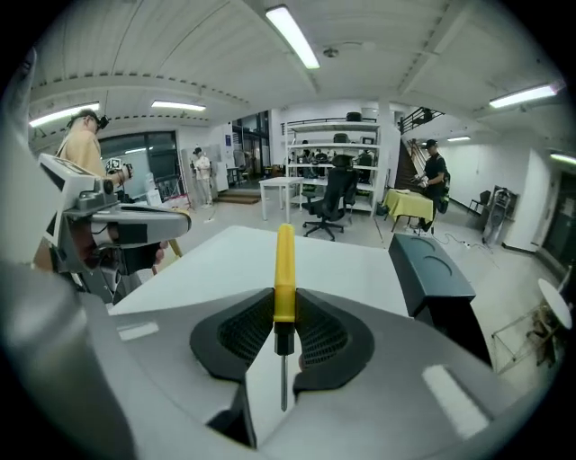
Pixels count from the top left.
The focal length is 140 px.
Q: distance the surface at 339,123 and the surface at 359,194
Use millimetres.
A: 1717 mm
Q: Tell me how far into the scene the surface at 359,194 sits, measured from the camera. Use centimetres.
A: 309.5 cm
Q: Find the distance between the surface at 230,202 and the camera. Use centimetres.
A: 392.2 cm
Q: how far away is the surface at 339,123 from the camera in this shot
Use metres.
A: 2.128 m
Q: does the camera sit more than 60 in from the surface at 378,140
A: yes
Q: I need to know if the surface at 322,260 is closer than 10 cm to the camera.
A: no
